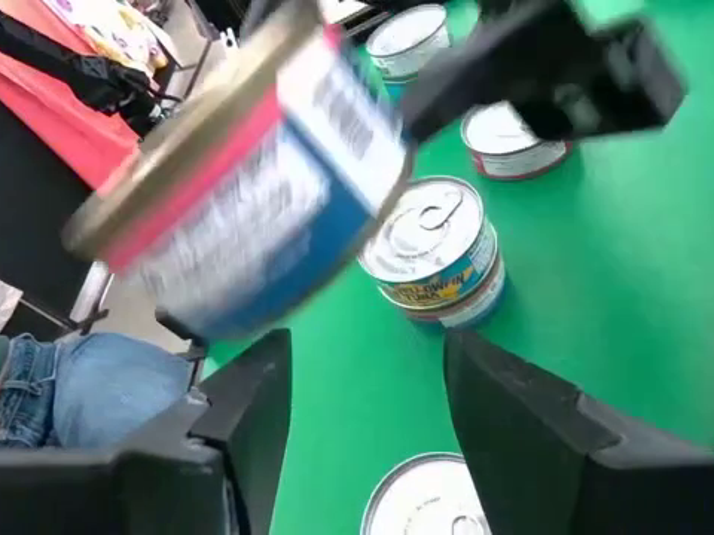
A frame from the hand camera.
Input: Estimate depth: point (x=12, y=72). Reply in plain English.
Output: From the viewpoint of this photo, point (x=12, y=72) is 226.9 centimeters away.
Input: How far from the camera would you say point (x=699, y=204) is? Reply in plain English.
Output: Point (x=699, y=204) sits 32.0 centimeters from the camera.
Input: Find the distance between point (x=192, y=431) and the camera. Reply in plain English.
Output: The camera sees point (x=192, y=431) at a depth of 6.0 centimeters.
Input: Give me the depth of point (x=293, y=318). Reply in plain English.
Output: The camera sees point (x=293, y=318) at a depth of 42.0 centimeters.
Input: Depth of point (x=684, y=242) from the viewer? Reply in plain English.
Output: The z-distance from the camera to point (x=684, y=242) is 30.8 centimeters.
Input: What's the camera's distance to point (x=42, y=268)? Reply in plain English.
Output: The camera is separated from point (x=42, y=268) by 224.2 centimeters.
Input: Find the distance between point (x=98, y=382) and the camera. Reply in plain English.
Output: Point (x=98, y=382) appears at a camera distance of 55.5 centimeters.
